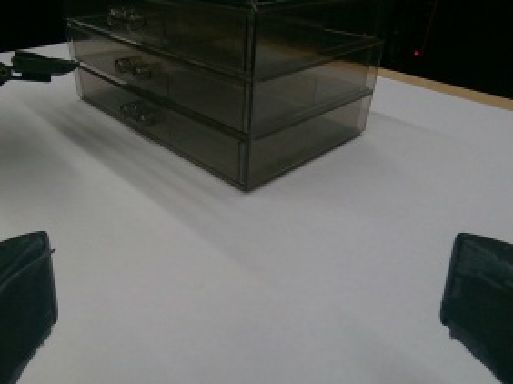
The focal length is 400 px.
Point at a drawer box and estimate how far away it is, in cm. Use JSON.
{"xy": [228, 80], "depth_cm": 21.9}
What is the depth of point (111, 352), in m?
0.15
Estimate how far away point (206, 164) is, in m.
0.27
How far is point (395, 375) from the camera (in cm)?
14.7
